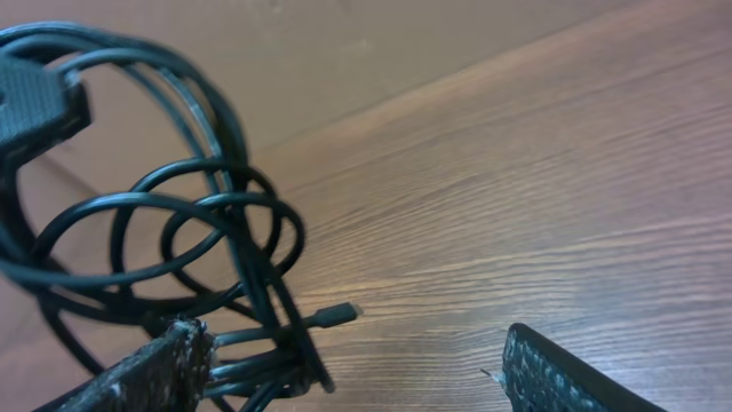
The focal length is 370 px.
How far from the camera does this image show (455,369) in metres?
0.321

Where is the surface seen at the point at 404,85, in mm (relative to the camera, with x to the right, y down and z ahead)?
(73, -210, 655)

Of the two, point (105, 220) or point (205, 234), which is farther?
point (105, 220)

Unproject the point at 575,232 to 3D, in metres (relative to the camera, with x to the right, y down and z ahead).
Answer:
(0.201, 0.027, 0.348)

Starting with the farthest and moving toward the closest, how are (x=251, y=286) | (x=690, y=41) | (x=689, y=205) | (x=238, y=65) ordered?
(x=238, y=65)
(x=690, y=41)
(x=689, y=205)
(x=251, y=286)

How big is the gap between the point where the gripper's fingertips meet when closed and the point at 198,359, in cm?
3.9

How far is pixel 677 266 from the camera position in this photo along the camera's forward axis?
0.290 meters

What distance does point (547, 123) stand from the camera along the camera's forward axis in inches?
17.85

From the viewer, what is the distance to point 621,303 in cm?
29.3

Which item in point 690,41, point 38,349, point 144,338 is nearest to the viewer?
point 690,41

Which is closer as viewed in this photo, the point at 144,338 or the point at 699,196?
the point at 699,196

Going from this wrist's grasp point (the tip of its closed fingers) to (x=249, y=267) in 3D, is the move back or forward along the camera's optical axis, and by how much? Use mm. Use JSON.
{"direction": "forward", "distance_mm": 46}

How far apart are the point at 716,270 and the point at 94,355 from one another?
795mm

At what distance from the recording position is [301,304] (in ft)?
1.495

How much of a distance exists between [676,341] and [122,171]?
1.031 meters

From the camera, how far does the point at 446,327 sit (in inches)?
13.72

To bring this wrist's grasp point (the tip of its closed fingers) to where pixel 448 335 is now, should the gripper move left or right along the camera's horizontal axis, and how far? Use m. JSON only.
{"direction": "right", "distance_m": 0.080}

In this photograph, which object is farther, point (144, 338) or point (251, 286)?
point (144, 338)

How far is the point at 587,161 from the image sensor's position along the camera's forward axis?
0.391 meters

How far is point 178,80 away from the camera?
12.7cm

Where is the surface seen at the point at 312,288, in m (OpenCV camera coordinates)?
(-0.062, 0.106, 0.463)

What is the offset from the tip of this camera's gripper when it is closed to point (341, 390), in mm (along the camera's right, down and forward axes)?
(-20, 146, 264)

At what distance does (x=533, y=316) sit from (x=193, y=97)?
1.019 feet

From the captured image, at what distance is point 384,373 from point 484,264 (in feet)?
0.471

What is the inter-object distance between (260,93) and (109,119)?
35.3cm

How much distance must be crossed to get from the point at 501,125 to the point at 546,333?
28.3cm

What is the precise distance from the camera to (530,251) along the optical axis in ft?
1.174
